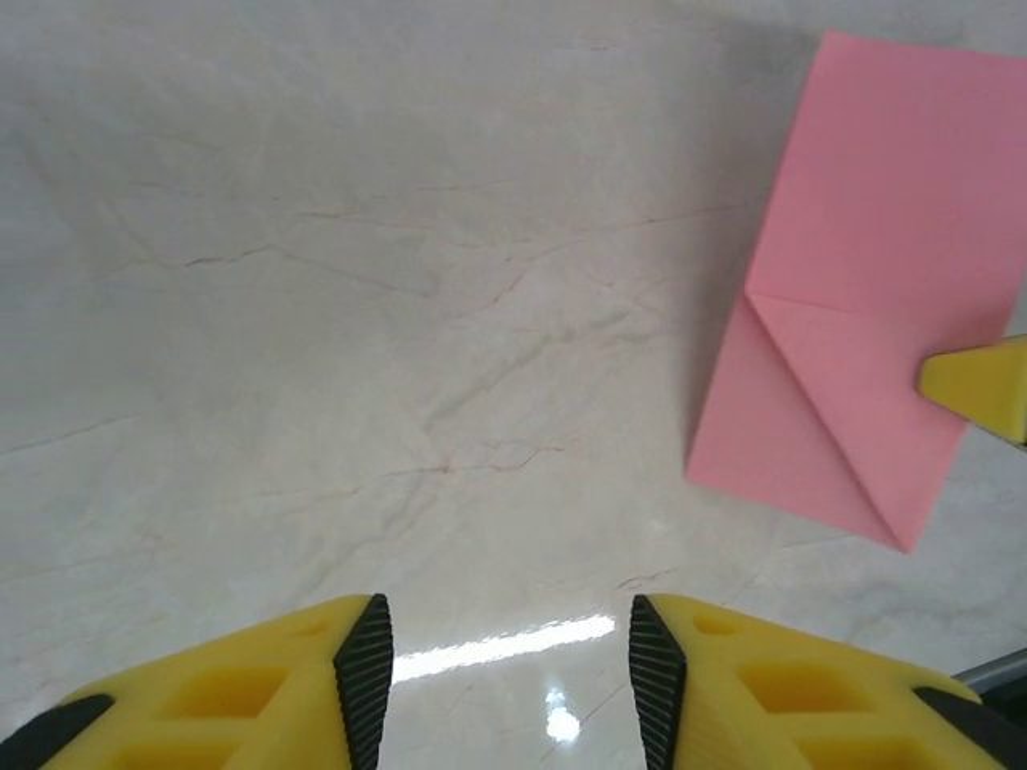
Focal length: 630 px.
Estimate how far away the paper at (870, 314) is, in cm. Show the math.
True size ≈ 18.8 cm
Endpoints: (805, 516), (957, 51)
Apparent size = √((957 - 805)² + (516 - 51)²) = 489 px
Depth = focal length × true size / apparent size = 630 × 18.8 / 489 = 24.2 cm
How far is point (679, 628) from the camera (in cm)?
7.6
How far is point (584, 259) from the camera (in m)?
0.274
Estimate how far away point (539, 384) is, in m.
0.263
